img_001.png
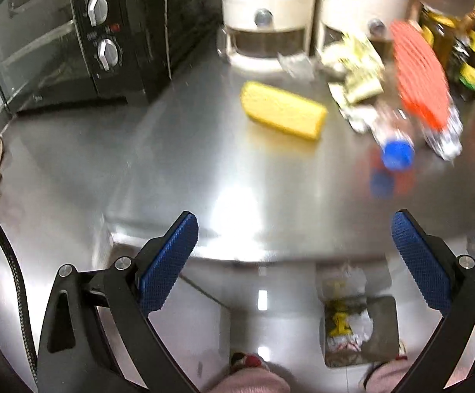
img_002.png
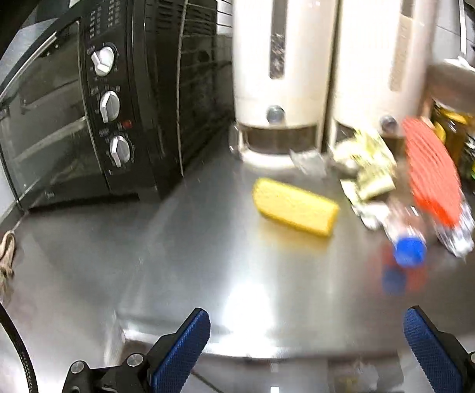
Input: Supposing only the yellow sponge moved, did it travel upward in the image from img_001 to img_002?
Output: No
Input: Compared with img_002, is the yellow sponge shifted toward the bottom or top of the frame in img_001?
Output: Top
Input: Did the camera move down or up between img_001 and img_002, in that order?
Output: Up
